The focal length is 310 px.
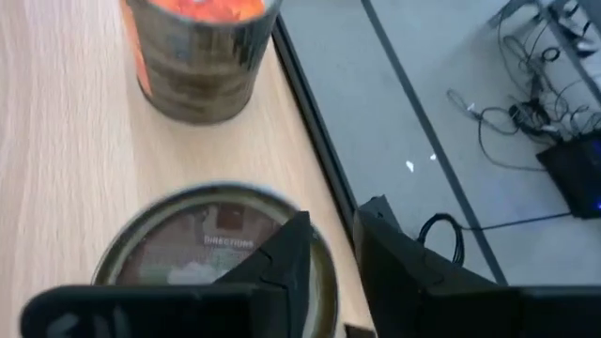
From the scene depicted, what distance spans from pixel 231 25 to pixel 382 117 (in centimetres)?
154.9

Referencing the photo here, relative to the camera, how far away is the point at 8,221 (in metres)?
0.147

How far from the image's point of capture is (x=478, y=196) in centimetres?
168.2

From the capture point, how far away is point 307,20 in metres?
1.634

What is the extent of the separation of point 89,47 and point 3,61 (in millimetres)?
42

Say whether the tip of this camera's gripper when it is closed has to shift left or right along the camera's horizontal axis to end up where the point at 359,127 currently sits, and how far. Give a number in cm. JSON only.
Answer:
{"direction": "right", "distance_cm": 27.4}

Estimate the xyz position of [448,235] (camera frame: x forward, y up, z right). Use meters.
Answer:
(1.458, -0.305, 0.703)

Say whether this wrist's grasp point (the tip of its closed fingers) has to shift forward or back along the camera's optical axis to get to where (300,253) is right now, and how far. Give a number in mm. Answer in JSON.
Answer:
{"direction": "back", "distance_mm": 34}

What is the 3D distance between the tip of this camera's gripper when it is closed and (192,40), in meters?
0.097

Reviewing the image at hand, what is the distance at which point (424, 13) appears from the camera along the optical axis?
2.051 metres

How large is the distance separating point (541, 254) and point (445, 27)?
1.548m

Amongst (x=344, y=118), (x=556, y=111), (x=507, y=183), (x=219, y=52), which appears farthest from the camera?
(x=556, y=111)

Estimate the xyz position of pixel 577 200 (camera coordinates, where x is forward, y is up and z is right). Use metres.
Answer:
(1.914, -0.182, 1.750)

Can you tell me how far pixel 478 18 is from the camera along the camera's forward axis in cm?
224.8

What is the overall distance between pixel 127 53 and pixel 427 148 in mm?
1641

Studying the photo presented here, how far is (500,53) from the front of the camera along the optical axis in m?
2.185

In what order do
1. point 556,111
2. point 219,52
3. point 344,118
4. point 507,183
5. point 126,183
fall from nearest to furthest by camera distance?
point 219,52 → point 126,183 → point 344,118 → point 507,183 → point 556,111

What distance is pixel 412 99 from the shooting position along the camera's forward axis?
5.693ft

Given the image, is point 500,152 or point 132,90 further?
point 500,152

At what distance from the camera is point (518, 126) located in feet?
6.581

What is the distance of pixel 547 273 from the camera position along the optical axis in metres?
1.667

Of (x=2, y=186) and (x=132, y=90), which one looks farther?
(x=132, y=90)

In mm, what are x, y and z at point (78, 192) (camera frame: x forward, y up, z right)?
(160, -11, -119)

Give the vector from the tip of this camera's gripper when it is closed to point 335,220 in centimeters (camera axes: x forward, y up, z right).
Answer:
(9.7, -1.4, 1.2)

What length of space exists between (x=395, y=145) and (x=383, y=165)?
0.497ft

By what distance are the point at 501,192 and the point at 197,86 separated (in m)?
2.014
